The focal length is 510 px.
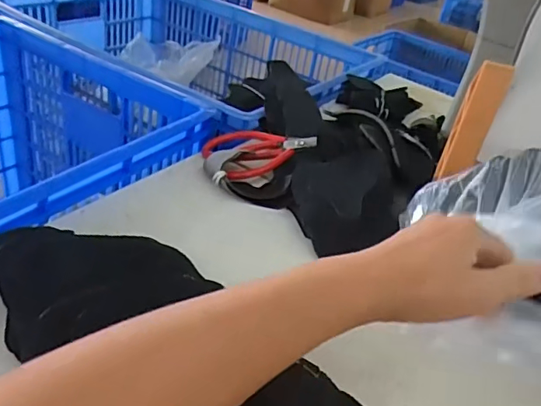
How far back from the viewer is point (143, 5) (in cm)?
133.9

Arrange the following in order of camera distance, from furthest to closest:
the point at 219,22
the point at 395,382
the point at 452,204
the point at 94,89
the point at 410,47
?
the point at 410,47 > the point at 219,22 > the point at 94,89 > the point at 452,204 > the point at 395,382

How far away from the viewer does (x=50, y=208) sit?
0.514 m

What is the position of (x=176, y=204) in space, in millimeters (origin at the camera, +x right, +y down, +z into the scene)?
(-102, 1, 557)

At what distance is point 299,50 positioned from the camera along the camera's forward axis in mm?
1162

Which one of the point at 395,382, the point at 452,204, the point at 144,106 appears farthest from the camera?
the point at 144,106

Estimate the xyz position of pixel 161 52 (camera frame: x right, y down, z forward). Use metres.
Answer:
(-0.295, -0.407, 1.389)

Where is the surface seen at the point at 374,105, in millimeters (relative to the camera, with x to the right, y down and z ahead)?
(168, -157, 829)

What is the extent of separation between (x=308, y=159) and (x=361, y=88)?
32.3 centimetres

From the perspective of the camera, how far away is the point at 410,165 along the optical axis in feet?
1.933

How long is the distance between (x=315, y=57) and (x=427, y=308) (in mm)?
962

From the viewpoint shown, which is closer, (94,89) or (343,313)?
(343,313)

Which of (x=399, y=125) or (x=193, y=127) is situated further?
(x=399, y=125)

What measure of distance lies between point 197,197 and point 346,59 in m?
0.636

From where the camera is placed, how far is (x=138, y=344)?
20.3cm

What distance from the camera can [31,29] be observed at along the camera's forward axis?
876 mm

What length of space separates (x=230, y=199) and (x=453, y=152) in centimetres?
24.1

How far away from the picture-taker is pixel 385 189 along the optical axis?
1.829 ft

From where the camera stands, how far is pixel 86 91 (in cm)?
89.6

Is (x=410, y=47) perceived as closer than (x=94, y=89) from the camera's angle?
No

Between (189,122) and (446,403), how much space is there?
0.451m

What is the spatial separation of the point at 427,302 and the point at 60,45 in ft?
2.503

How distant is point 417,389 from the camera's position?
400mm
